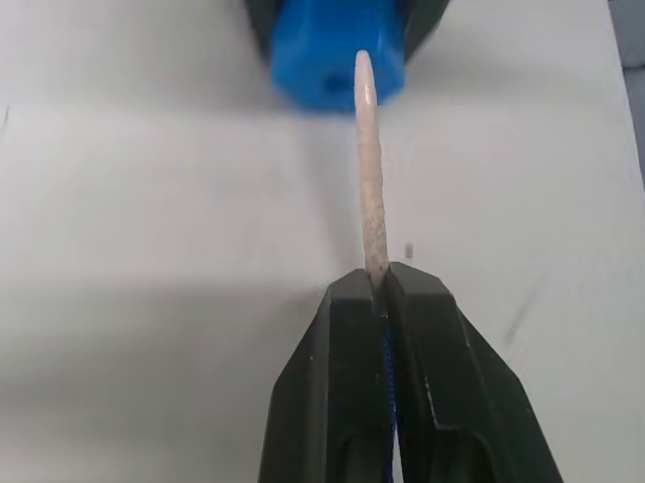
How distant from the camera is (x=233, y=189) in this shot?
118mm

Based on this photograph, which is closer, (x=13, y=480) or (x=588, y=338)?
(x=13, y=480)

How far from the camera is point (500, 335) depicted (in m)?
0.118

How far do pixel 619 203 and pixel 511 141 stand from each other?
1.42 inches

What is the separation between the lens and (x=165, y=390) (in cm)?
10.4

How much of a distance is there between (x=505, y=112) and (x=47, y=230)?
0.124 metres

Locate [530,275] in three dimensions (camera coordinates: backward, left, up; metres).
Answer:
(-0.123, -0.055, -0.009)

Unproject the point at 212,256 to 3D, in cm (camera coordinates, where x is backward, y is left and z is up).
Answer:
(-11.3, 2.6, -0.3)

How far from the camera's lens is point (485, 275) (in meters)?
0.121

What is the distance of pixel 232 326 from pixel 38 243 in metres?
0.049

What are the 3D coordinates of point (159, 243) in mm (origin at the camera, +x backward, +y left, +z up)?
(-113, 38, 0)

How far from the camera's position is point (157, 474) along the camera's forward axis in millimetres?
100

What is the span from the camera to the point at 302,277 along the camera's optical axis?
0.114 m

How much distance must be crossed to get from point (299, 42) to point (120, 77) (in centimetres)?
5.2

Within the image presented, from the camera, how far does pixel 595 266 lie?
0.126 m

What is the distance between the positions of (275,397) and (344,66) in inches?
2.79

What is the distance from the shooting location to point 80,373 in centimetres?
10.4

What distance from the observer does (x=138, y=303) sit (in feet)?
0.357

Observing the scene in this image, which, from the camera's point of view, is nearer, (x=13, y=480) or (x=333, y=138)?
(x=13, y=480)

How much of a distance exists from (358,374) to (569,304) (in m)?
0.084
